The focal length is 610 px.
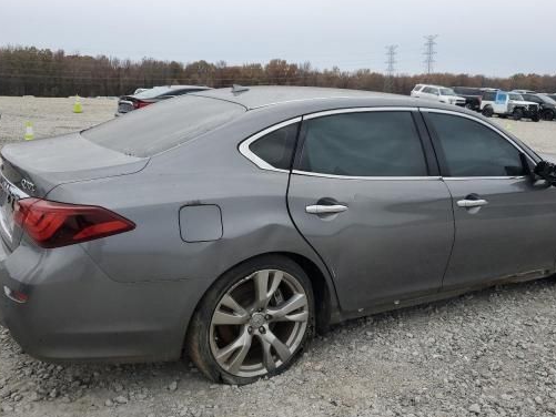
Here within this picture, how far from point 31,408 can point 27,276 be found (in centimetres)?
73

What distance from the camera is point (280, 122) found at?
3338 millimetres

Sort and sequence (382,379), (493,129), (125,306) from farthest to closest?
(493,129), (382,379), (125,306)

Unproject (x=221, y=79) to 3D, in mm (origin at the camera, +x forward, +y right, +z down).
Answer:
(57319, -5246, -12034)

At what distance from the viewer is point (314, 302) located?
11.4 ft

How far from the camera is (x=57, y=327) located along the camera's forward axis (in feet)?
8.98

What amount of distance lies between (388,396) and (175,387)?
1118 mm

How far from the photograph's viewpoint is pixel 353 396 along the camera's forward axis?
317cm

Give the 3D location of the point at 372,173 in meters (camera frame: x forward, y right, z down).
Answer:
(3.54, 0.55, -0.20)

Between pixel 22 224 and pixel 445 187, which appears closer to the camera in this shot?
pixel 22 224

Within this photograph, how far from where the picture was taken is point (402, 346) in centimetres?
374

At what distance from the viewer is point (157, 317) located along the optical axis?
2887mm

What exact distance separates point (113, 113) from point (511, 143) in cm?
2380

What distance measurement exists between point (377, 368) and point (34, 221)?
78.5 inches

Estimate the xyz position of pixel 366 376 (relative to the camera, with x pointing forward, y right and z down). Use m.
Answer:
(3.38, 0.50, 0.94)

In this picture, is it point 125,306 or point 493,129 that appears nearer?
point 125,306

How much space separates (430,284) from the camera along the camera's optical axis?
3.81m

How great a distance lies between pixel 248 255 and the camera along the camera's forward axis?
3029 mm

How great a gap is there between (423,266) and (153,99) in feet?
40.3

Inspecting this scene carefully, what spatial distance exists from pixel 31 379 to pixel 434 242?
240 centimetres

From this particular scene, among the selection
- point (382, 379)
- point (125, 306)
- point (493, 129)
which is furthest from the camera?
point (493, 129)

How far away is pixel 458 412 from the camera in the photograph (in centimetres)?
306

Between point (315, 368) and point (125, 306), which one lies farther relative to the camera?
point (315, 368)
